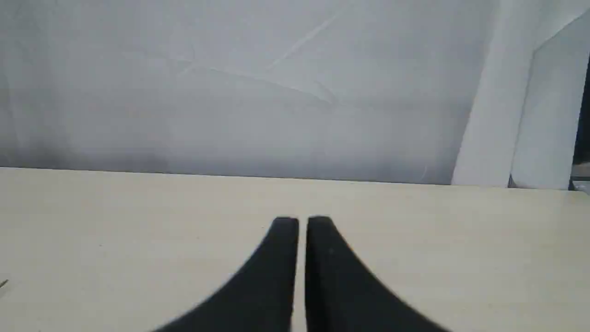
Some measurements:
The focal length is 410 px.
Tell me which of the spot at pixel (205, 288) and the spot at pixel (318, 183) sits nearer to the lens. the spot at pixel (205, 288)
Let me check the distance from the spot at pixel (504, 71) to the spot at pixel (205, 288). A rough figure will do. Write numbers in words. fifty-nine centimetres
camera-to-spot at pixel (565, 111) minus camera-to-spot at pixel (200, 317)? A rough figure will do. Write numbers in words. sixty-five centimetres
What's the depth to the spot at pixel (504, 71)? A rough figure will do. Write numbers in words. seventy centimetres
Estimate the camera's range to the spot at pixel (256, 36). A rough figure will do. Write numbers in words. sixty-nine centimetres
Work out how far the spot at pixel (565, 111) is from the spot at pixel (256, 36). A rough figure will do. Write numbers in words. fifty-five centimetres
distance camera the spot at pixel (501, 57)
A rough figure will do. Write numbers in words. sixty-nine centimetres
